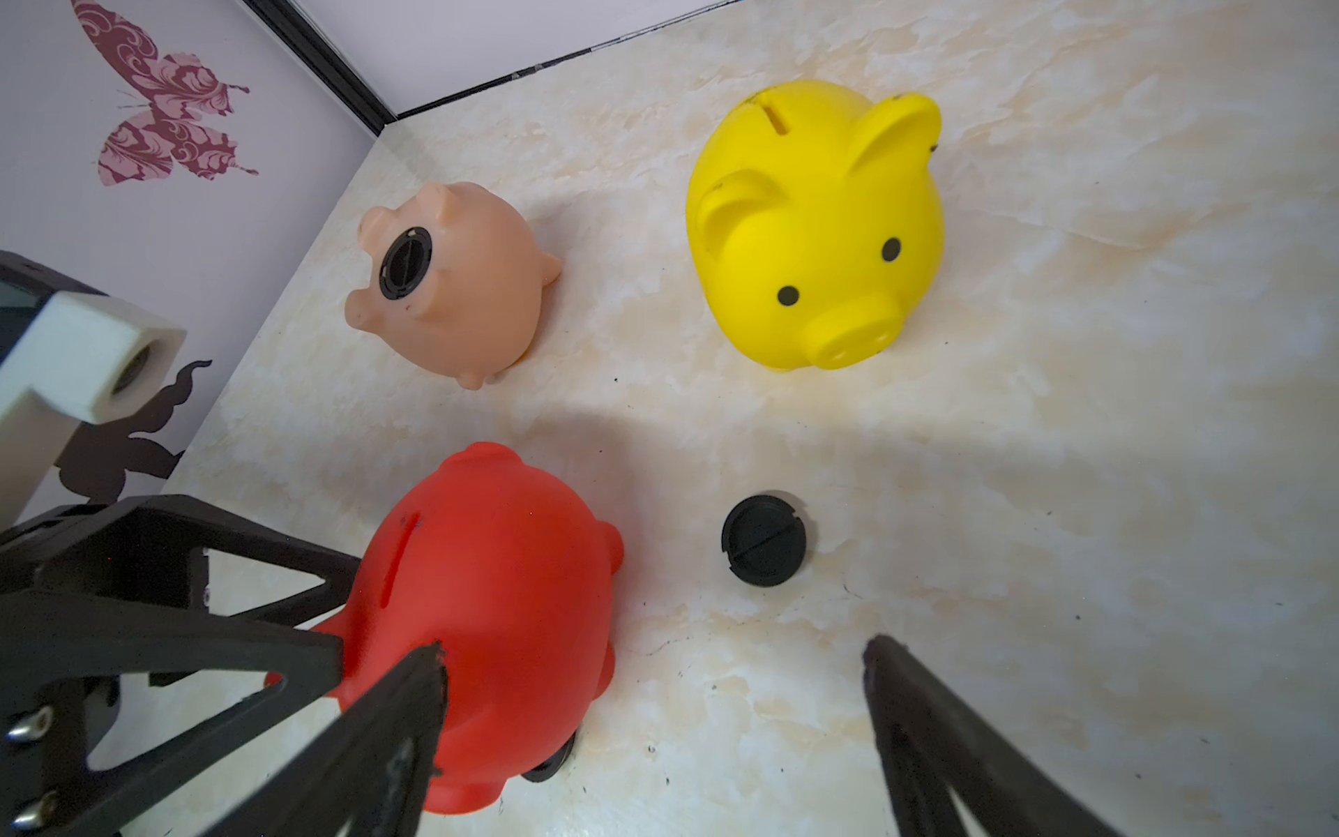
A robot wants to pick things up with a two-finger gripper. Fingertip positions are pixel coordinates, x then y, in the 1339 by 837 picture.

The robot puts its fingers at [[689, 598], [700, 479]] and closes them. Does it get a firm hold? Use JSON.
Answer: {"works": false, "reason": "misses"}

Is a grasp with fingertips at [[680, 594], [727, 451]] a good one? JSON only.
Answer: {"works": false, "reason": "misses"}

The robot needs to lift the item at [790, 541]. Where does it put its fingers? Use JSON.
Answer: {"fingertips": [[721, 595], [806, 489]]}

